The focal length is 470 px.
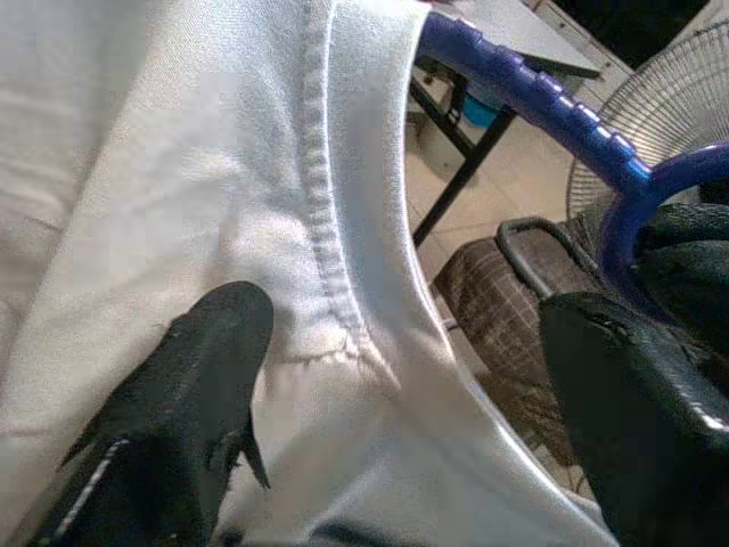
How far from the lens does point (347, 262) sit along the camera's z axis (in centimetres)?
10.6

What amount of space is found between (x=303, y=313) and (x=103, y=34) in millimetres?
75

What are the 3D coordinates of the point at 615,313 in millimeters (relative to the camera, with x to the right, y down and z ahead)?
(44, 7, 81)

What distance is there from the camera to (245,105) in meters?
0.10

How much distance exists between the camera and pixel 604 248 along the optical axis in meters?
0.10

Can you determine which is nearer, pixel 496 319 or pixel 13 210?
pixel 13 210

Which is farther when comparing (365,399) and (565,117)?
(365,399)

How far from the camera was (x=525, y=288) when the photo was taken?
0.84 meters

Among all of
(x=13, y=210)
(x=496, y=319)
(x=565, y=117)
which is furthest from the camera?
(x=496, y=319)

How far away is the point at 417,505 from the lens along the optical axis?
123mm

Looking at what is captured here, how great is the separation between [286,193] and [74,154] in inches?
2.05

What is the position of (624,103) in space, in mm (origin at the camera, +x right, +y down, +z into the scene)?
(408, -274, 730)

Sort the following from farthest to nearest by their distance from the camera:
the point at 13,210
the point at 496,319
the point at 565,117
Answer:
1. the point at 496,319
2. the point at 13,210
3. the point at 565,117

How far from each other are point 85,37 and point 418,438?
120 millimetres

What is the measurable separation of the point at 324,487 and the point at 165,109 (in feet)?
0.33

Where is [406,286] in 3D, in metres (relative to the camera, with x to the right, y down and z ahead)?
(0.008, 0.003, 0.102)

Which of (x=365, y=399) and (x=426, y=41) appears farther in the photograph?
(x=365, y=399)

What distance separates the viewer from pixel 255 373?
9.9 centimetres

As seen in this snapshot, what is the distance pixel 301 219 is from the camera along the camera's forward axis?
0.10 m

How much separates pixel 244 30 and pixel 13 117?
0.06m

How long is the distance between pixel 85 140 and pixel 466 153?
895 mm

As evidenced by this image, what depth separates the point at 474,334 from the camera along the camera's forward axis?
0.88 m

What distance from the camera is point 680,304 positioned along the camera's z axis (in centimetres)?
9.0
